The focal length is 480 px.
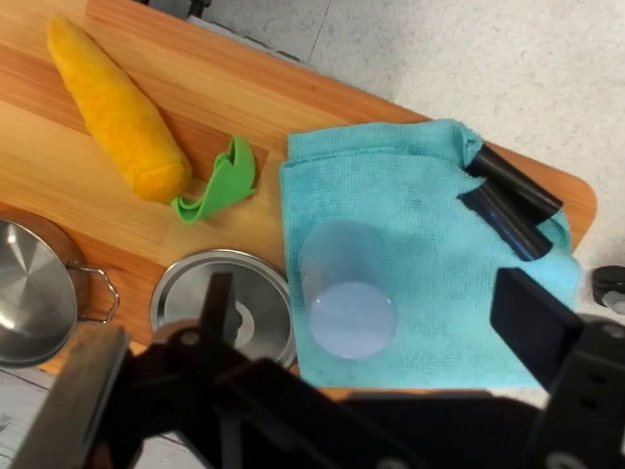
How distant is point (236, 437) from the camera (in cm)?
9.6

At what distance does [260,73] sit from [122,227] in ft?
0.406

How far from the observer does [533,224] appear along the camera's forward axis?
24.8 cm

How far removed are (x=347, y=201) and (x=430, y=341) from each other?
0.295 feet

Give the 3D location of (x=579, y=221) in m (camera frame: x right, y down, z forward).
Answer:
(0.143, -0.007, 0.266)

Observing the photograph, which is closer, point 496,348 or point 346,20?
point 496,348

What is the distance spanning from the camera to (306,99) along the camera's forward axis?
0.850ft

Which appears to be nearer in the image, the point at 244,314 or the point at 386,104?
the point at 386,104

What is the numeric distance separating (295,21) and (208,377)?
0.772 metres

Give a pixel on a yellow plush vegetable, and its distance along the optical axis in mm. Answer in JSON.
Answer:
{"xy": [119, 116], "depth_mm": 227}

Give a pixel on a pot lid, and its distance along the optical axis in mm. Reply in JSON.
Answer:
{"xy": [193, 280], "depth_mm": 292}

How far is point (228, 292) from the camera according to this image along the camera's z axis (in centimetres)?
13.8

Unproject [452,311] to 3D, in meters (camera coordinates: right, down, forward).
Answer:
(0.077, 0.042, 0.267)

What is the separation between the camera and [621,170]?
0.835 m

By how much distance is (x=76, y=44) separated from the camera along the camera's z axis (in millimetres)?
227

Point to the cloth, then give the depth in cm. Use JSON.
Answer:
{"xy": [442, 325], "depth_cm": 26.8}

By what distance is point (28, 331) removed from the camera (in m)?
0.295

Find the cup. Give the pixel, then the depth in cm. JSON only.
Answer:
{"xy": [354, 319], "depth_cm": 20.6}

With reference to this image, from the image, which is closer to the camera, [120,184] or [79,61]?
[79,61]

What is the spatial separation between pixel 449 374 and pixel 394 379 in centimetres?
3.0

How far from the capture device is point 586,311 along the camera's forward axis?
0.916 metres
